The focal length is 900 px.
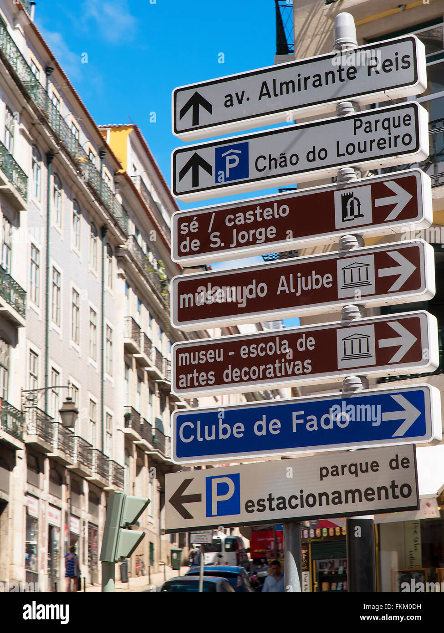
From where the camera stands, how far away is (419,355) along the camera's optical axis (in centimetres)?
510

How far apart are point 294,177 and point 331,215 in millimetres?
412

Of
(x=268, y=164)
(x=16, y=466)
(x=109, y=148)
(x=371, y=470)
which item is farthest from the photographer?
(x=109, y=148)

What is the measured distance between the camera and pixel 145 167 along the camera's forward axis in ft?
173

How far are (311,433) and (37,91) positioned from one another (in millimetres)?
30346

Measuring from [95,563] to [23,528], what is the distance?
805 cm

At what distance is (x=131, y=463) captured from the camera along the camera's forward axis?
44625 millimetres

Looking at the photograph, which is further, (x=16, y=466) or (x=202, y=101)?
(x=16, y=466)

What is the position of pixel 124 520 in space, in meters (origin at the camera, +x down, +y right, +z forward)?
(1.71, -0.82, 7.56)

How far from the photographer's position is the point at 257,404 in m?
5.26

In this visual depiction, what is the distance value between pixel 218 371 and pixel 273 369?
366 mm

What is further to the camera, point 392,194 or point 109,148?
point 109,148

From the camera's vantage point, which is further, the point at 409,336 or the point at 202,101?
the point at 202,101

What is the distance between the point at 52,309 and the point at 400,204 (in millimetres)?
29412

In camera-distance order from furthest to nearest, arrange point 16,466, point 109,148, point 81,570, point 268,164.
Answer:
point 109,148, point 81,570, point 16,466, point 268,164

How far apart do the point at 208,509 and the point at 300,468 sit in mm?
583

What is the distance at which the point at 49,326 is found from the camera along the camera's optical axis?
108ft

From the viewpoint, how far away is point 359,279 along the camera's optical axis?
17.8 ft

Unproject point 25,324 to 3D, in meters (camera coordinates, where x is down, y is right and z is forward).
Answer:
(0.27, -6.55, 29.98)

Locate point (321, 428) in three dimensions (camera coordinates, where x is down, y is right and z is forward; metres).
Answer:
(0.64, 0.57, 5.15)

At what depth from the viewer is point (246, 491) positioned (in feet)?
16.8

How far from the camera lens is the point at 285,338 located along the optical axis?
550 centimetres

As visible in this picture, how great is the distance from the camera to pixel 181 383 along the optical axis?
567 cm
